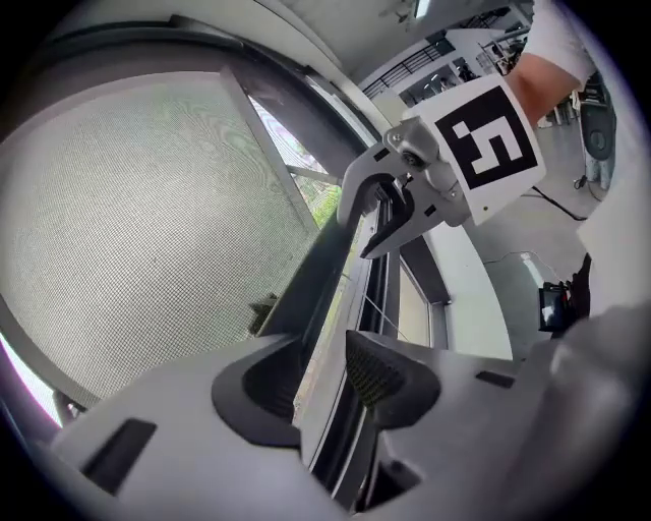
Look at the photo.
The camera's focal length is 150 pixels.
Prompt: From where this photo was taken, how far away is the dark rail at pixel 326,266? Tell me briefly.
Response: 13.6 centimeters.

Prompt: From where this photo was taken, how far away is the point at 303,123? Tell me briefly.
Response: 38.9 centimeters.

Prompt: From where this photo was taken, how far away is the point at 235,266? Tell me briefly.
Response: 36.6 centimeters.

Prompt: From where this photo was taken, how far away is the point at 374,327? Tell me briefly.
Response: 18.0 centimeters.

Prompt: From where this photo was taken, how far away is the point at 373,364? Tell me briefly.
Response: 6.1 centimeters.

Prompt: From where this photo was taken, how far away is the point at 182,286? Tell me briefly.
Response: 25.2 centimeters.

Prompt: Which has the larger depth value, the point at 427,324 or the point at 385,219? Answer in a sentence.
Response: It's the point at 427,324.

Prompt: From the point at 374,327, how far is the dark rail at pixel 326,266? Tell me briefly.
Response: approx 11.2 centimeters

